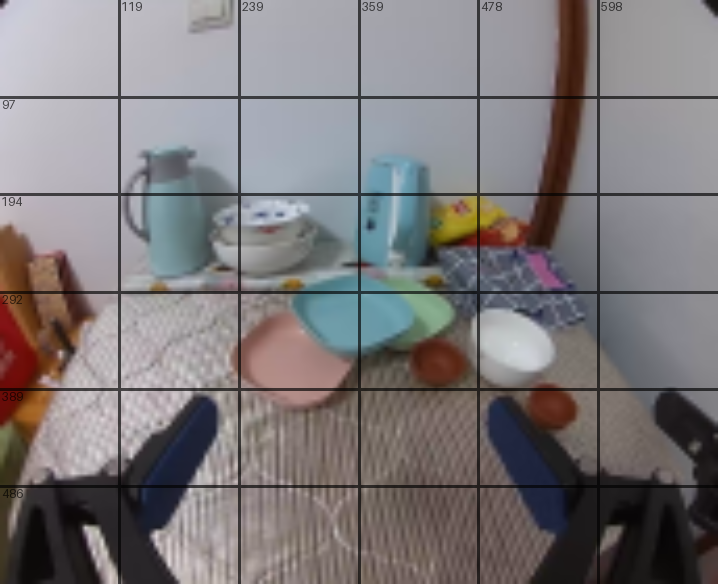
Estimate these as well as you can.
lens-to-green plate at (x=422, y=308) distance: 20 inches
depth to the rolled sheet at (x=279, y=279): 21 inches
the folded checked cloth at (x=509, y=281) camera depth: 21 inches
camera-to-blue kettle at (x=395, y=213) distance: 21 inches
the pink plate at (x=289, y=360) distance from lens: 16 inches
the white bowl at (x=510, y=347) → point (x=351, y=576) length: 14 inches
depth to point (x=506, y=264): 22 inches
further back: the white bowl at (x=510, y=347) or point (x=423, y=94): point (x=423, y=94)
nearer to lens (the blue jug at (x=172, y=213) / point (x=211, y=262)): the blue jug at (x=172, y=213)
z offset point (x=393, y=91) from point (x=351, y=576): 15 inches
